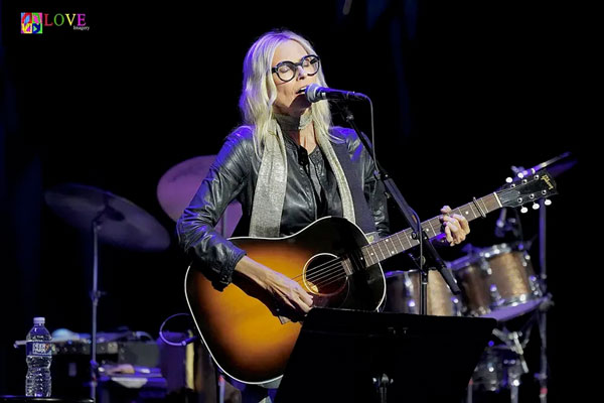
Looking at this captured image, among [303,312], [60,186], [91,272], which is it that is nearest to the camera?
[303,312]

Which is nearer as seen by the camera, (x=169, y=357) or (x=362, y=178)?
(x=362, y=178)

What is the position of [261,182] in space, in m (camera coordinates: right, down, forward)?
(-0.19, -0.09, 7.98)

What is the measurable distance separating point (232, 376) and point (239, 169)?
1109mm

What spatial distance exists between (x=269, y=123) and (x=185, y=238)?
882 millimetres

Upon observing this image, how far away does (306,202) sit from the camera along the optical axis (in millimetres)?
8070

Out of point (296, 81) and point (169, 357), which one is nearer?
point (296, 81)

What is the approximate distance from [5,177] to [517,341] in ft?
15.4

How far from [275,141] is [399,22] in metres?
6.65

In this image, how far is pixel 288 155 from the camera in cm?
821

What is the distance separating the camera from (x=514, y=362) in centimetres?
1448

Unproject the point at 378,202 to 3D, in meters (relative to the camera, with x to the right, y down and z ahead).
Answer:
(0.39, 0.00, 8.53)

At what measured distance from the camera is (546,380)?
14.3 metres

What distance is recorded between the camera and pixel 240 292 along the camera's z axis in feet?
25.2

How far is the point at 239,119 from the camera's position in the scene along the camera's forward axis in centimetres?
1441

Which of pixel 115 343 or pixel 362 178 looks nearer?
pixel 362 178

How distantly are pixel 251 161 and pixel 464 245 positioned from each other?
7998 millimetres

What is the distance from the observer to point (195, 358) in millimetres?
12344

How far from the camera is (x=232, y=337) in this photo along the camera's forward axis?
7621 mm

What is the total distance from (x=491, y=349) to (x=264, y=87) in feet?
22.9

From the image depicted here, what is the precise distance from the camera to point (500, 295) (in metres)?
14.2

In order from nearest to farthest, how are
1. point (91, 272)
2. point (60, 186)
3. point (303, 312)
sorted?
point (303, 312)
point (60, 186)
point (91, 272)

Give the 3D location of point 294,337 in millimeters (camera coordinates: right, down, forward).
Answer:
(-34, 605, 7488)
